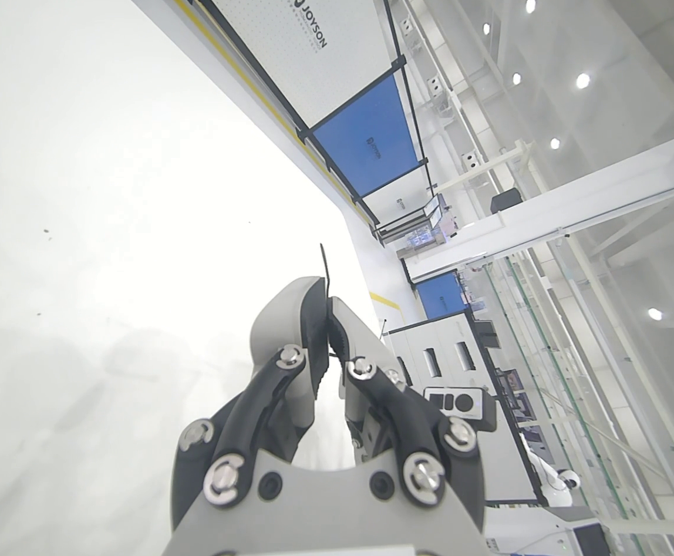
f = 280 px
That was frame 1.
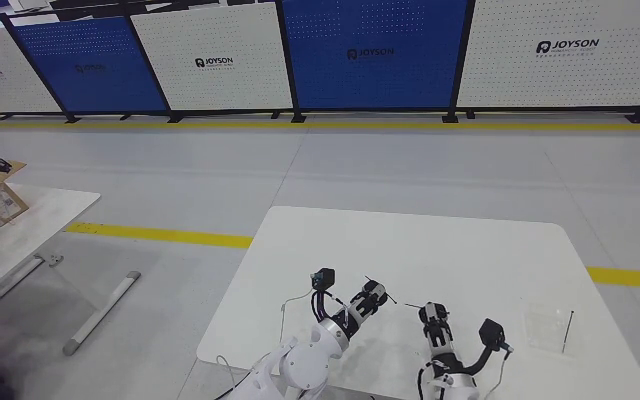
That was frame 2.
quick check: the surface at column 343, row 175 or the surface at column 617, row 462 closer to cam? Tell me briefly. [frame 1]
It's the surface at column 343, row 175.
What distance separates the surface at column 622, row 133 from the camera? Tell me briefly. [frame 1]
3.27 m, roughly.
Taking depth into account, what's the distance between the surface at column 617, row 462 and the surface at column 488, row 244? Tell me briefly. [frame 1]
My estimate is 4.00 m.
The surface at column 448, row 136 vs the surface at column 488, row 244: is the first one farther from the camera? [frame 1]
yep
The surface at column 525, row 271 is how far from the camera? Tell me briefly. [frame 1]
4.62 m or so.
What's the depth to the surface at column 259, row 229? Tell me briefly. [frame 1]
I'd say 0.35 m.
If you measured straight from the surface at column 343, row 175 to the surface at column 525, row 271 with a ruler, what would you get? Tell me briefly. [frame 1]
They're about 3.61 m apart.
